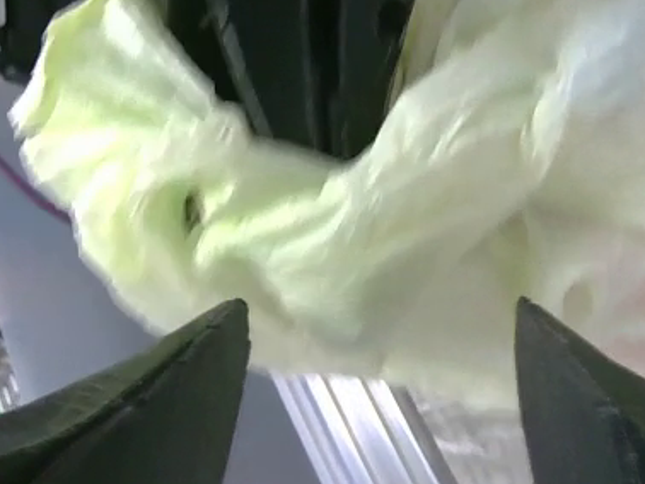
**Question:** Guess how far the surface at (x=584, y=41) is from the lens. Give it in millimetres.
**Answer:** 124 mm

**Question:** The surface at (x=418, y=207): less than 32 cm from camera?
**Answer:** yes

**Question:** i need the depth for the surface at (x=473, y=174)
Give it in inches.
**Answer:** 5 in

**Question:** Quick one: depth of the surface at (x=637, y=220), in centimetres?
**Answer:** 16 cm

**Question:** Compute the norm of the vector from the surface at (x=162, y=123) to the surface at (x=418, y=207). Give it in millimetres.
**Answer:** 55 mm

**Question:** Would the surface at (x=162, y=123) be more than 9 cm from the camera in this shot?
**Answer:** yes

